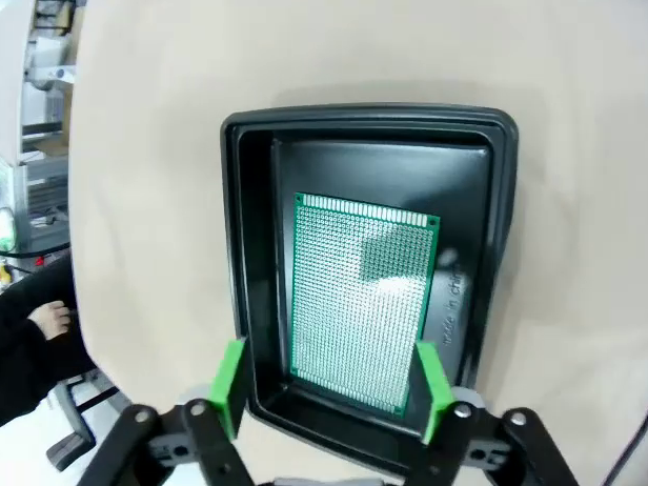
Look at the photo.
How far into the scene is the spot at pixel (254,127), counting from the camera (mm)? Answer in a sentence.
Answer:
Relative to the camera, the spot at pixel (254,127) sits at a depth of 173 mm.
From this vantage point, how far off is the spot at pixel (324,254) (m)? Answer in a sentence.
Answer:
The distance between the lens and the spot at pixel (324,254) is 0.205 m.
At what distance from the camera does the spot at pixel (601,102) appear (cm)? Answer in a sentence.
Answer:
Measured from the camera, the spot at pixel (601,102) is 11.9 cm away.
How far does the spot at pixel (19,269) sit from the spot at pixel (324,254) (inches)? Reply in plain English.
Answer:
Straight-line distance, the spot at pixel (324,254) to the spot at pixel (19,269): 55.0 in.
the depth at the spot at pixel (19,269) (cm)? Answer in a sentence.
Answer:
Relative to the camera, the spot at pixel (19,269) sits at a depth of 104.9 cm.
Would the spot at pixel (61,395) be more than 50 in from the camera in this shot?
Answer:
yes
